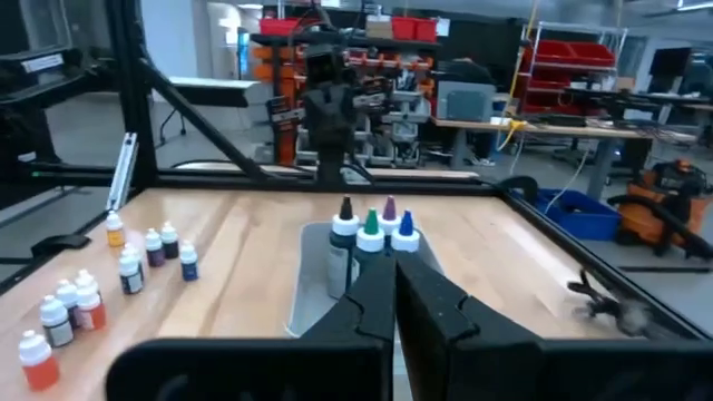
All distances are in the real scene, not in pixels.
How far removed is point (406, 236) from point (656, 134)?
2998 mm

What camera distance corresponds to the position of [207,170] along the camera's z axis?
29.91 inches

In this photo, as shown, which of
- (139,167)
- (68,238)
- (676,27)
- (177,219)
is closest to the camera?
(68,238)

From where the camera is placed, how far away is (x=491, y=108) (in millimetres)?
2245

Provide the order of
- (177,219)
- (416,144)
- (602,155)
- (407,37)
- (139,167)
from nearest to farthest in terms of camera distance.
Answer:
(177,219)
(139,167)
(407,37)
(416,144)
(602,155)

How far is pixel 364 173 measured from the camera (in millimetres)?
750

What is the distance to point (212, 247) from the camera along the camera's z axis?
50.6 cm

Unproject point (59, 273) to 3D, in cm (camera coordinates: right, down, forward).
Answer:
(-35.7, 8.5, 42.8)

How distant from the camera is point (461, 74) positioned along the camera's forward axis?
232.1cm

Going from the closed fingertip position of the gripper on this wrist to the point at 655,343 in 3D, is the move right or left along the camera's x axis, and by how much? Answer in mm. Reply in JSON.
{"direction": "right", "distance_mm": 18}

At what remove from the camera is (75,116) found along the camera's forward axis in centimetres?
393.9

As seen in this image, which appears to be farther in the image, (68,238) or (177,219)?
(177,219)

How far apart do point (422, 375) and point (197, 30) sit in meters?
5.108

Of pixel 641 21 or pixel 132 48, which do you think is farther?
pixel 641 21

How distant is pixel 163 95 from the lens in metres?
0.645

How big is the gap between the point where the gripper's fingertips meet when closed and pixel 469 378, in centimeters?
5.9

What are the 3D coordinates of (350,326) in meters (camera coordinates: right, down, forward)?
(-0.001, 0.021, 0.062)

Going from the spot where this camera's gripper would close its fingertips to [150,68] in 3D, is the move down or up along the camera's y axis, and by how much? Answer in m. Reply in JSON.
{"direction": "up", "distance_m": 0.252}

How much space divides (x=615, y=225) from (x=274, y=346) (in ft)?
9.690

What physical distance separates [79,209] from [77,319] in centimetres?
267.5

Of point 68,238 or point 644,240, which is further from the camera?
point 644,240

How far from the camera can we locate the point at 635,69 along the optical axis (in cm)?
442.4

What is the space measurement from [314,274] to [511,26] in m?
4.746

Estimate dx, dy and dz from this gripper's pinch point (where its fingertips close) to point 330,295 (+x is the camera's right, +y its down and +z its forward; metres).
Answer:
(-0.042, 0.088, 0.304)

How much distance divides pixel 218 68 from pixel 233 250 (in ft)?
15.020

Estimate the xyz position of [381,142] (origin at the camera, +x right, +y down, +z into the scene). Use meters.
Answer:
(0.151, -0.388, 2.315)

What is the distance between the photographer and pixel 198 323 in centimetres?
36.5
